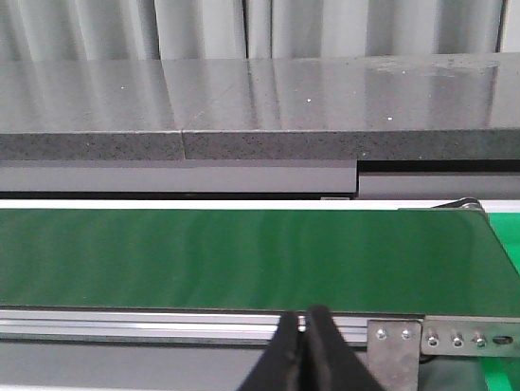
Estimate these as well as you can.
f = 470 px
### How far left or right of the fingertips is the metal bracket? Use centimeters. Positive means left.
-5.6

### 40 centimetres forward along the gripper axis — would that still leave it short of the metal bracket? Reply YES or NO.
NO

